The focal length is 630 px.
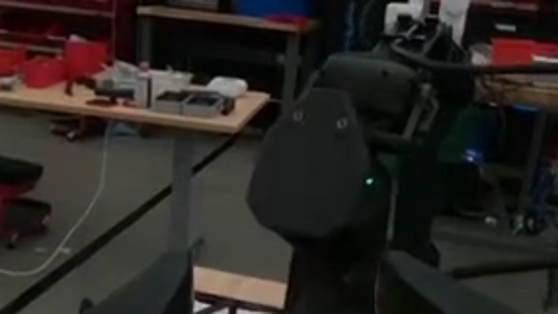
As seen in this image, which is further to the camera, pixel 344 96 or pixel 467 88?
pixel 467 88

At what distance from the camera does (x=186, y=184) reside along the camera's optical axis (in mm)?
2930

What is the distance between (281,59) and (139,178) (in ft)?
5.394

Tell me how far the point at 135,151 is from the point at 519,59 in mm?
3032

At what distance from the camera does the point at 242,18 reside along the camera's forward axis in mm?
4987

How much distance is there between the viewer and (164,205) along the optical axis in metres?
3.864

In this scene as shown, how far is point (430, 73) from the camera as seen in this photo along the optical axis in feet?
1.269

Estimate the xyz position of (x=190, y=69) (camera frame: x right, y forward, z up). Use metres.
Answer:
(-0.768, 5.404, 0.750)

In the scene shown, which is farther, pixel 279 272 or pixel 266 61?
pixel 266 61

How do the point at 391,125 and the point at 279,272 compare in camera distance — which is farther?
the point at 279,272

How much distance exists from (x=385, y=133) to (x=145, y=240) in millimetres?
3156

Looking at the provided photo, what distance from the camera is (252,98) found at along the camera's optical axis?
2972 mm

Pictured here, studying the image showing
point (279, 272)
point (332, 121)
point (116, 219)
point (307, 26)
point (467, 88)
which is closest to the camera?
point (332, 121)

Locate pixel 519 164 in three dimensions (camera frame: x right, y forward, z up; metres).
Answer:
(1.353, 3.652, -0.046)

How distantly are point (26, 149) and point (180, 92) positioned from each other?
2.290 m

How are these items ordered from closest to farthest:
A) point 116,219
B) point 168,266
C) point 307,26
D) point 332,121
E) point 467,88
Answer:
point 168,266 → point 332,121 → point 467,88 → point 116,219 → point 307,26

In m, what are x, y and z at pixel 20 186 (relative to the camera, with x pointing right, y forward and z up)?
(-1.334, 3.167, -0.150)

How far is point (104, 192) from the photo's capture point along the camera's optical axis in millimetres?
3970

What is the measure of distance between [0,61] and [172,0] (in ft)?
8.322

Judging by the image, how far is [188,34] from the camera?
535.9 centimetres

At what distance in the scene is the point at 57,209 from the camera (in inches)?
142.22

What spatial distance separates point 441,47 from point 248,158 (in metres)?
4.552

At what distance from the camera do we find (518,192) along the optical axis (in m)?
3.663
